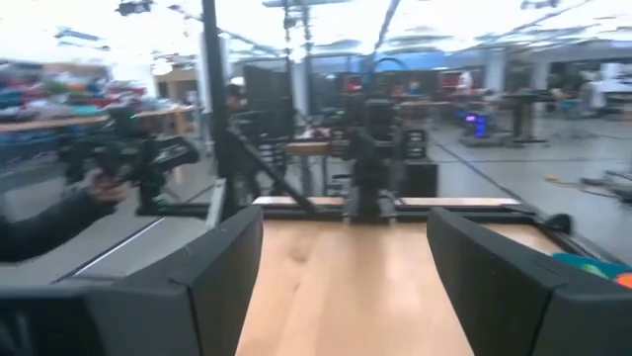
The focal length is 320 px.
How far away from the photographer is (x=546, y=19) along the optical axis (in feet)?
14.83

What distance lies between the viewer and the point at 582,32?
4.52m

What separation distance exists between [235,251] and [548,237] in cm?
76.9

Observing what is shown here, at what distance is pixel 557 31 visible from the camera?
4.55m

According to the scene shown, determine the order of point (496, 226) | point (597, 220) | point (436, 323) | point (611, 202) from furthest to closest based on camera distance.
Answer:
point (611, 202)
point (597, 220)
point (496, 226)
point (436, 323)

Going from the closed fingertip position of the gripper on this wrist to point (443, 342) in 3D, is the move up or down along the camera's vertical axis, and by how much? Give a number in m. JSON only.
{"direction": "down", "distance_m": 0.187}

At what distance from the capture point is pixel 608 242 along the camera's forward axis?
92.45 inches

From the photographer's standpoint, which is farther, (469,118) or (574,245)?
(469,118)

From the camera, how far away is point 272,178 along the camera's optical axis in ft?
2.67

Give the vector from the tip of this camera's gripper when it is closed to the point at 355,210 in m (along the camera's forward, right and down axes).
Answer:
(0.692, 0.093, 0.063)

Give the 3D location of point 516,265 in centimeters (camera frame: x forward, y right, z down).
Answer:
(6.8, 4.3, 1.9)

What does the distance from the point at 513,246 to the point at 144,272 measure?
83 millimetres

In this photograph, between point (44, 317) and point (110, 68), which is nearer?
point (44, 317)

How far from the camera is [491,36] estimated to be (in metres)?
4.64

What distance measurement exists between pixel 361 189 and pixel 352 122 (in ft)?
0.60

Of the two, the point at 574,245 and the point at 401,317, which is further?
the point at 574,245

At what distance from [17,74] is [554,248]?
5156 mm

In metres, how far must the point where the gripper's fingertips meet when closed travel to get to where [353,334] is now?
0.36

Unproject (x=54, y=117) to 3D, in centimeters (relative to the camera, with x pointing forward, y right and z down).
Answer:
(355.1, -291.9, -67.3)

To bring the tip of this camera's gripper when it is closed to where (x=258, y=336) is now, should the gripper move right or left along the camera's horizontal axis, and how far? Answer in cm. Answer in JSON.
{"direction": "left", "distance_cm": 8.6}

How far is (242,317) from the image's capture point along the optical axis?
0.09m

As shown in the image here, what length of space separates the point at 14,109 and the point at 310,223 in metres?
4.15

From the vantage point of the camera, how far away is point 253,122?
2284 millimetres

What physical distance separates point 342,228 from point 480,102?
4992mm

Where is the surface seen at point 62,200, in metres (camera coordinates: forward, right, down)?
(0.692, -0.552, 0.050)

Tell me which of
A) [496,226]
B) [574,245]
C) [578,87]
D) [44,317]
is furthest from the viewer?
[578,87]

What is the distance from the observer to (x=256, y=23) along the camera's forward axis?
12.151ft
